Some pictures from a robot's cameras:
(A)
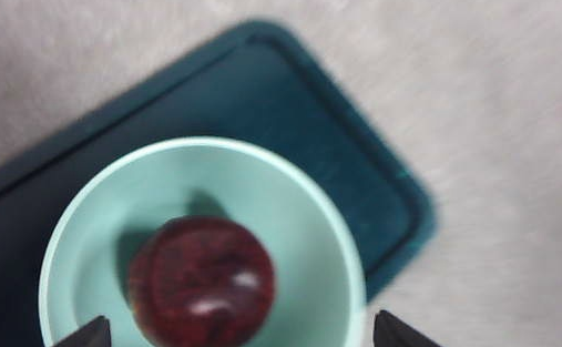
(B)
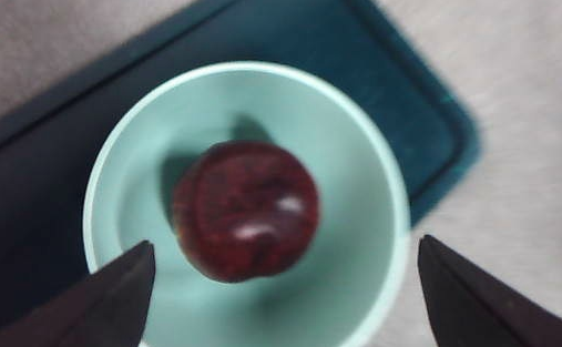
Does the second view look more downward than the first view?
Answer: yes
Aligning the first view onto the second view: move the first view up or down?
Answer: up
